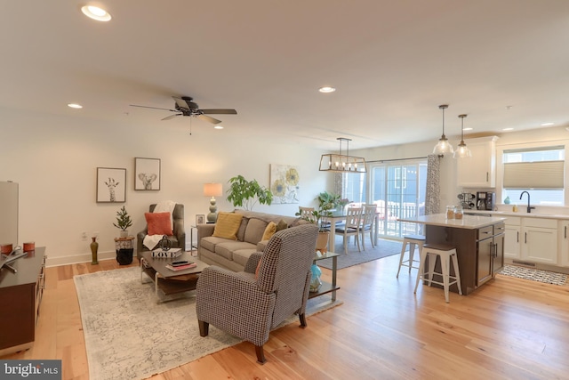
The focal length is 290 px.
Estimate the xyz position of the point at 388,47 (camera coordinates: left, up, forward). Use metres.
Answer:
(-0.80, 1.10, 2.25)

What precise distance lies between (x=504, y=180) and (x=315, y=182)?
4.33m

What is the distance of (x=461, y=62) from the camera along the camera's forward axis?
2494 mm

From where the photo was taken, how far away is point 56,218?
15.3ft

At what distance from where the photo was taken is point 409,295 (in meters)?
3.64

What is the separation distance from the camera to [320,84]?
307 cm

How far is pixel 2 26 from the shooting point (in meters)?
2.02

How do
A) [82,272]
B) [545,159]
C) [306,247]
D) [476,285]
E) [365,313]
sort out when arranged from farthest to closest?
[545,159]
[82,272]
[476,285]
[365,313]
[306,247]

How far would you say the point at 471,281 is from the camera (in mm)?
3625

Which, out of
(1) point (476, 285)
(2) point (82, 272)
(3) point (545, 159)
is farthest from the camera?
(3) point (545, 159)

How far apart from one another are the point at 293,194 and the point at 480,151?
13.8 ft

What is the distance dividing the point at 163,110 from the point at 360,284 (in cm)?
375

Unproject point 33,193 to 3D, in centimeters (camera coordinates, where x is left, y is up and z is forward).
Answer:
(386, -5, 448)

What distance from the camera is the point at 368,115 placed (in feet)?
14.2

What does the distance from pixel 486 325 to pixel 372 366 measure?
147cm

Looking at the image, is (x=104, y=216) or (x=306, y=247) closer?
(x=306, y=247)

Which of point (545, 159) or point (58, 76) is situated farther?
point (545, 159)

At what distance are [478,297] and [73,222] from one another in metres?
6.05

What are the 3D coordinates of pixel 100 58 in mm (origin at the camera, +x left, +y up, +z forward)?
(1582, 1129, 2500)

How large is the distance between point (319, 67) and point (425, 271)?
312cm

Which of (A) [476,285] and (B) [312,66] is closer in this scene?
(B) [312,66]

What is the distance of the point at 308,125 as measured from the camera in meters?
5.05

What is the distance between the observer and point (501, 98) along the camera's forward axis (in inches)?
135
